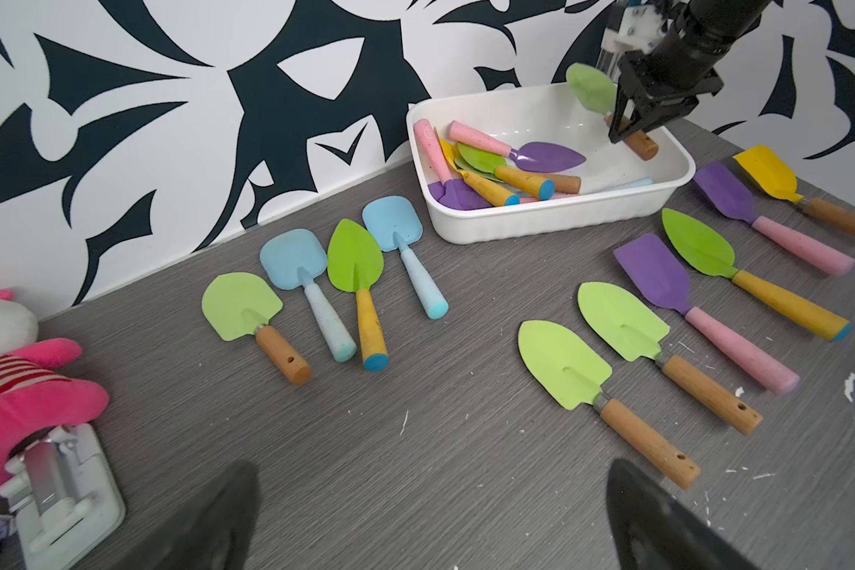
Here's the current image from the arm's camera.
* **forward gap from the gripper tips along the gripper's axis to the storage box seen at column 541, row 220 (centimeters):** 36.6
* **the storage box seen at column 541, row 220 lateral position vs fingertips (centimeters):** right by 14.5
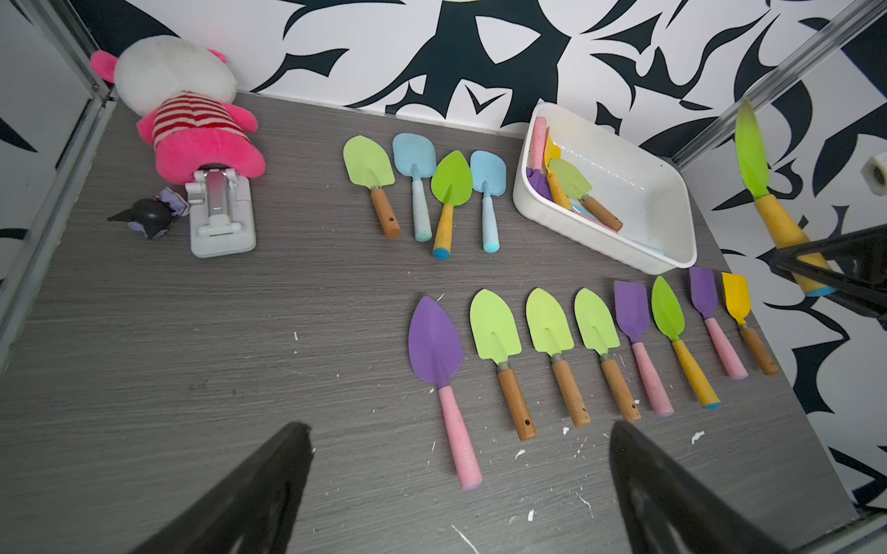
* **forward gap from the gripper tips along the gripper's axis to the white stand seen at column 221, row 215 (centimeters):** 30.1
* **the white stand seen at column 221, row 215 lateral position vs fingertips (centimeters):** left by 28.1
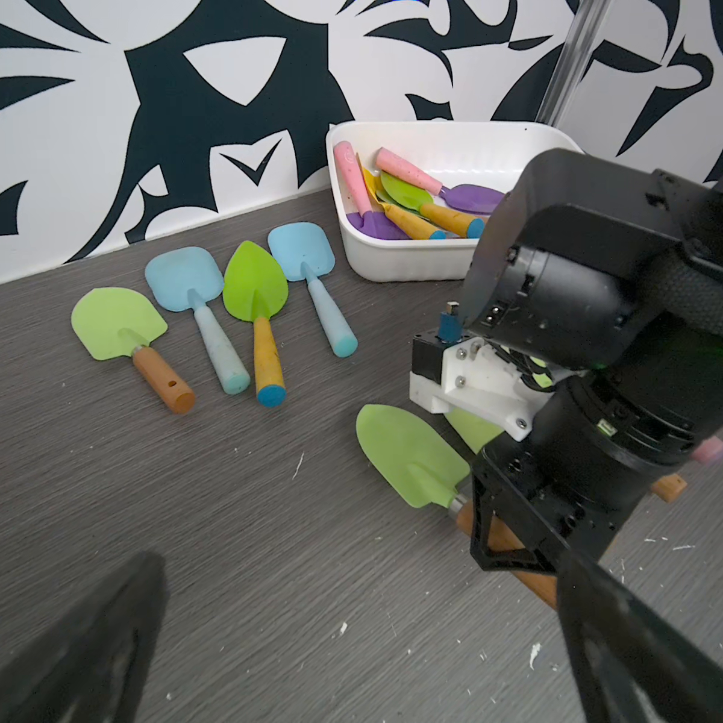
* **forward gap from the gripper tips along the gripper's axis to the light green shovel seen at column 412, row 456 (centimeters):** 19.6
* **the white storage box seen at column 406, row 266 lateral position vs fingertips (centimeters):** right by 6.2
